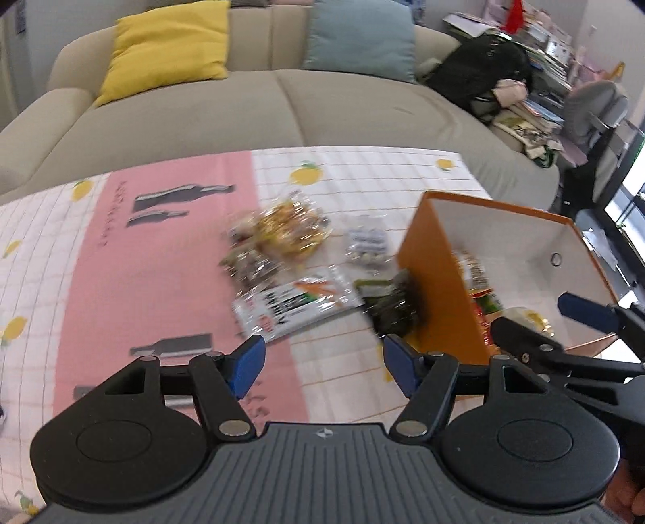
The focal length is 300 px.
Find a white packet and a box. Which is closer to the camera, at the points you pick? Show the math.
White packet: at (272, 313), depth ≈ 32.3 cm
Box: at (534, 255), depth ≈ 43.6 cm
Depths: 32.3 < 43.6
Answer: white packet
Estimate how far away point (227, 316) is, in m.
0.32
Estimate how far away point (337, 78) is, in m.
0.88
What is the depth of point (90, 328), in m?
0.28
